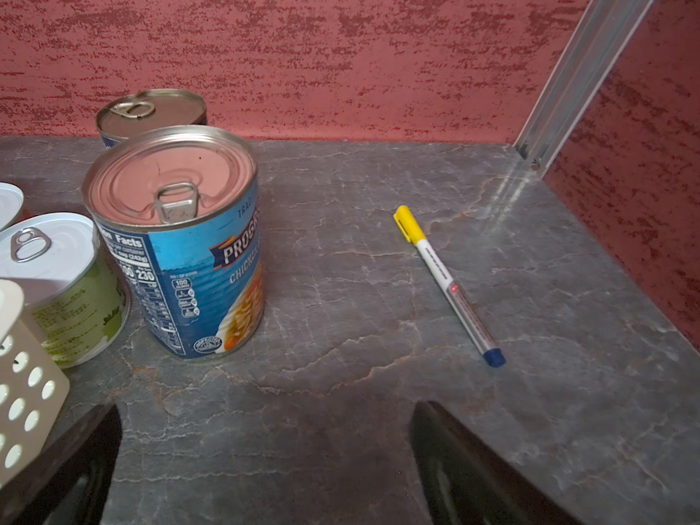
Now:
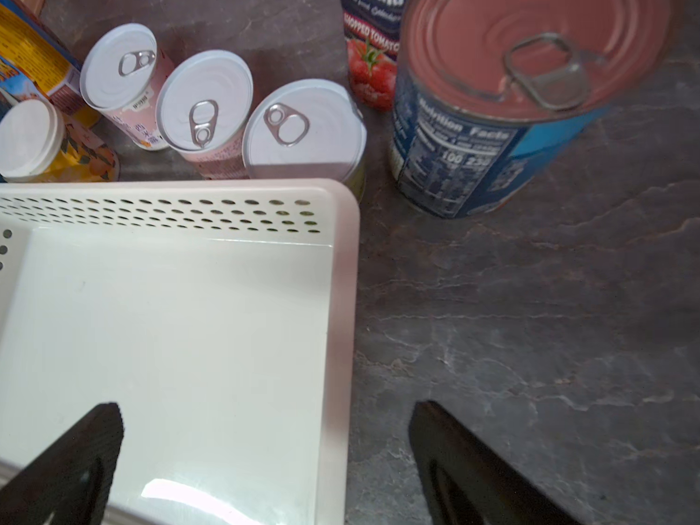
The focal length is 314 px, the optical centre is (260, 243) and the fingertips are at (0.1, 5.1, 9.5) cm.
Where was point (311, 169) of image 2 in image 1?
[30, 284]
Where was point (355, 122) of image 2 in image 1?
[90, 249]
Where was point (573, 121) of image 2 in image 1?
[183, 235]
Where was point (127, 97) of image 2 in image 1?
out of view
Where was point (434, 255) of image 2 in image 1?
[168, 400]
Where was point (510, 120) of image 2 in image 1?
[134, 227]
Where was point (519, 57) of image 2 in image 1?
[165, 195]
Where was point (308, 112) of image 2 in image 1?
[55, 237]
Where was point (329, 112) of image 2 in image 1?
[74, 239]
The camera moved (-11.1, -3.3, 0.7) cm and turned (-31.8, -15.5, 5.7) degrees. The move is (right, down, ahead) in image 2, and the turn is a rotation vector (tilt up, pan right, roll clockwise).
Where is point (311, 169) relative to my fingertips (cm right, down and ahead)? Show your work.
Same point in image 1: (30, 284)
Lens distortion: small
Without the rotation = (30, 284) rotated by (31.8, 15.5, -5.7) degrees = (129, 125)
Parallax in x = 129 - 311 = -182 px
Pixels from centre = 129 - 260 = -131 px
Depth = (focal length * move right - pixels from centre * move ahead) / parallax = (314 * (-11.1) - (-131) * 0.7) / (-182) = (-3485.4 - (-91.7)) / (-182) = -3393.7 / (-182) = 18.6 cm
Right of the camera ~ 3.0 cm
Down from the camera ~ -4.1 cm
From the fingertips = (right, down, depth) - fingertips = (3.0, -4.1, 18.6) - (0.1, 5.1, 9.5) = (2.9, -9.2, 9.1) cm
Between the fingers? no
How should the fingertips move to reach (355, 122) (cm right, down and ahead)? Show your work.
Same point in image 1: (90, 249)
Lens distortion: small
Without the rotation = (90, 249) rotated by (31.8, 15.5, -5.7) degrees = (167, 81)
Parallax in x = 167 - 355 = -188 px
Pixels from centre = 167 - 260 = -93 px
Depth = (focal length * move right - pixels from centre * move ahead) / parallax = (314 * (-11.1) - (-93) * 0.7) / (-188) = (-3485.4 - (-65.1)) / (-188) = -3420.3 / (-188) = 18.2 cm
Right of the camera ~ 5.5 cm
Down from the camera ~ -6.5 cm
From the fingertips = (right, down, depth) - fingertips = (5.5, -6.5, 18.2) - (0.1, 5.1, 9.5) = (5.4, -11.6, 8.7) cm
Between the fingers? no
